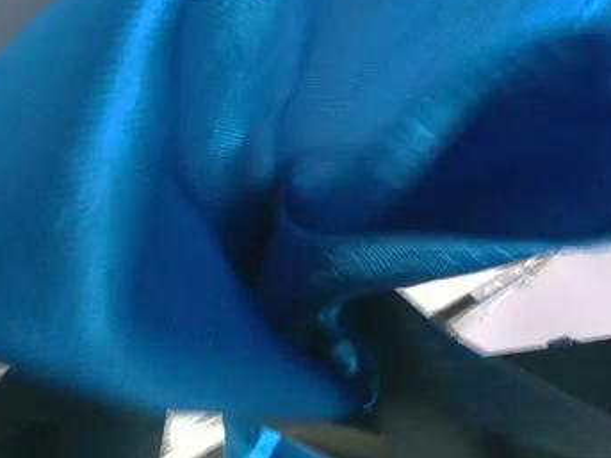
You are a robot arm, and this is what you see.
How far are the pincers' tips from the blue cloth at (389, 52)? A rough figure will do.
approx. 70 mm
